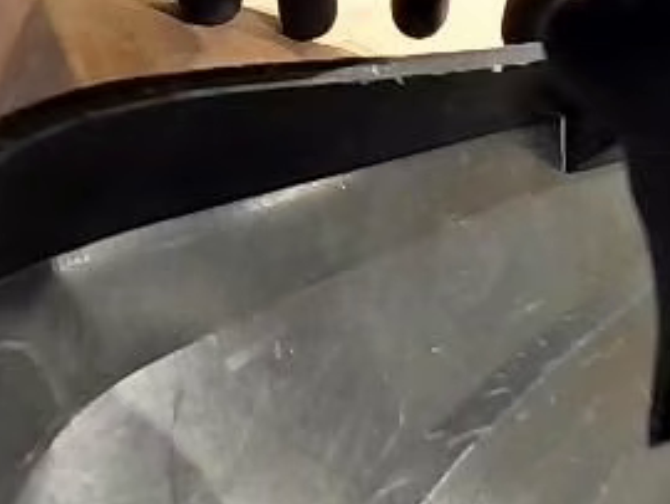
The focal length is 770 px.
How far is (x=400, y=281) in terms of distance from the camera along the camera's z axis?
0.146 meters

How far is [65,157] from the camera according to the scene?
0.315 feet

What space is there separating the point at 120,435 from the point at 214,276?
0.027m

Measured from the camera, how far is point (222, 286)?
4.89 inches

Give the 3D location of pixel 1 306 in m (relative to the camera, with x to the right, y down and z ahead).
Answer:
(-0.043, 0.007, 0.103)

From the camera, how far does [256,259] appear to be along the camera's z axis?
0.420 feet

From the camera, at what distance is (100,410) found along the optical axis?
11.4 cm

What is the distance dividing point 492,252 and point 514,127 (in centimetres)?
2.7

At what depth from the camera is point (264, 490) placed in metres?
0.129

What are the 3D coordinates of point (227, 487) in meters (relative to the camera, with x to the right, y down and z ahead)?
(-0.017, 0.037, 0.125)

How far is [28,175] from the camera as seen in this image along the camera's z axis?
9.4 centimetres

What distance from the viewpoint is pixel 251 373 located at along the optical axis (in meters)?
0.127

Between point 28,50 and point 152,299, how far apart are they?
0.200ft

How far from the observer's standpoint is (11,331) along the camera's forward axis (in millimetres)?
105

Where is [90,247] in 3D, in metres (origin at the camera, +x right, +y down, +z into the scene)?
(-0.035, -0.001, 0.111)
